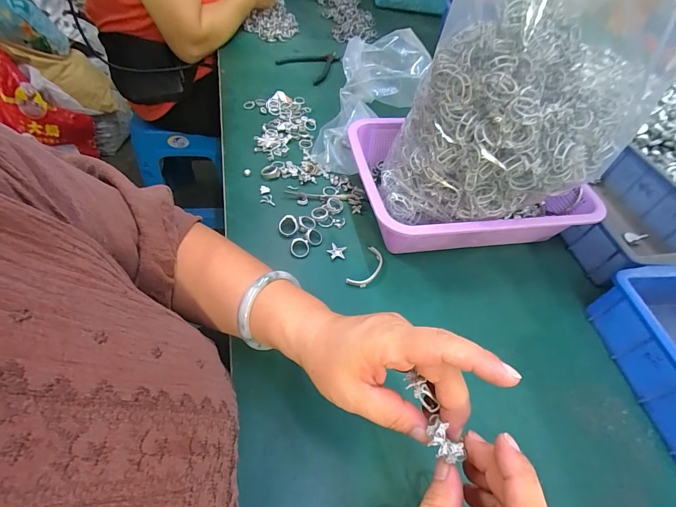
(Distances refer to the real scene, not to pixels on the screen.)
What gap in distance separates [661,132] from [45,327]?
0.880 m

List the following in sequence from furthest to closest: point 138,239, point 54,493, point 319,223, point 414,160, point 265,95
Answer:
1. point 265,95
2. point 319,223
3. point 414,160
4. point 138,239
5. point 54,493

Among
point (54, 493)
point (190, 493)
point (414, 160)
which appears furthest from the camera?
point (414, 160)

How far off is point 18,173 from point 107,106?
1595mm

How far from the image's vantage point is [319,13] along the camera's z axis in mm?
931

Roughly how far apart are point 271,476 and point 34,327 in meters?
0.214

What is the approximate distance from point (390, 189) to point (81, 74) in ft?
5.084

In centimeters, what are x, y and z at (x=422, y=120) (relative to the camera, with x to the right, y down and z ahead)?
(9.5, -15.0, 38.0)

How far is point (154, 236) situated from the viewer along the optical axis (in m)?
0.257

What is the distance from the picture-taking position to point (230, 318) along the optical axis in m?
0.293

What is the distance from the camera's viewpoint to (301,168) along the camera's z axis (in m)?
0.519

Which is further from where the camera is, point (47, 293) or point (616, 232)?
point (616, 232)

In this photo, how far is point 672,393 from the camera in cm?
32.3

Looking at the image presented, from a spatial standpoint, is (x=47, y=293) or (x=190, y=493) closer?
(x=47, y=293)

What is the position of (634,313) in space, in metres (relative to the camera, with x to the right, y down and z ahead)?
(0.311, 0.063, 0.356)

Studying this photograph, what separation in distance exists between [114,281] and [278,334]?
0.366ft

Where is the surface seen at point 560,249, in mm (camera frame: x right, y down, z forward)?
(314, -7, 478)

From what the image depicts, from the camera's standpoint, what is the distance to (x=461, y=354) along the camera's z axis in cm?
18.2

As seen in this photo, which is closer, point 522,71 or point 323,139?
point 522,71

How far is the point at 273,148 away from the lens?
1.781 ft

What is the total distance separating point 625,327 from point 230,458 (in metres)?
0.411

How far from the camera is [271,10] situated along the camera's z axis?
81.6 centimetres

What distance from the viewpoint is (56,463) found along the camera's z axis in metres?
0.144
